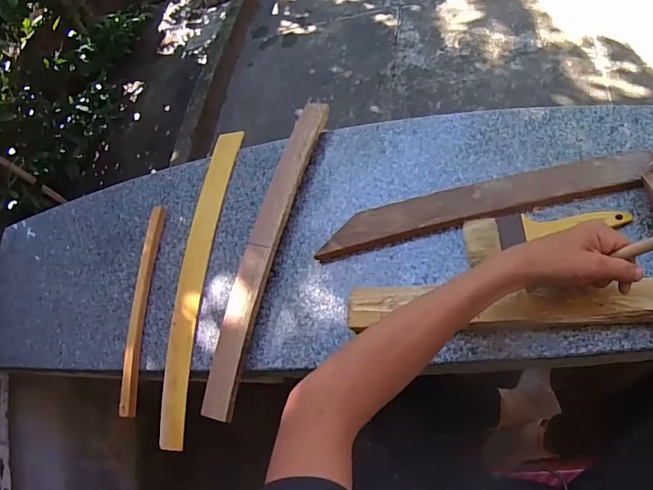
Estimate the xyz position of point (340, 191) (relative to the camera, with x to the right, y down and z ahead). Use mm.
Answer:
(16, -64, 574)

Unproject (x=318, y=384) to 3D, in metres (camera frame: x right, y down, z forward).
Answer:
(-0.009, 0.094, 0.316)

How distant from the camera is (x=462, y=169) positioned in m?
0.53

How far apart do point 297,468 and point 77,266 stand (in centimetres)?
66.7

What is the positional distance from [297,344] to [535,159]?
13.42 inches

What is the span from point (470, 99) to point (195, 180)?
1.27 metres

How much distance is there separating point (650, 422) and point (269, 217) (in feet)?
1.94

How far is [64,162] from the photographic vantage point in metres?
2.78

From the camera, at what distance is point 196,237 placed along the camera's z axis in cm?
63.9

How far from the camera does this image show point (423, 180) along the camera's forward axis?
0.54 meters

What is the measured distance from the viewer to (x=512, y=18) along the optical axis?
5.746 feet

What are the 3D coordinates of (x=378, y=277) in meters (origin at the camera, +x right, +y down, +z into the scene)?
(0.057, 0.036, 0.510)

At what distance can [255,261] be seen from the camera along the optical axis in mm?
555

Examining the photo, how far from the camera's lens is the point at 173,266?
0.64 metres

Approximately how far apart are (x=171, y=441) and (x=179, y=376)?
0.08m

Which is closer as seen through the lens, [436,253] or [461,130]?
[436,253]

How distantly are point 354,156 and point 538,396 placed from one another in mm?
534

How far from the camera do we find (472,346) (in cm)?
44.2

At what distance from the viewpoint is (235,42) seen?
7.624 feet
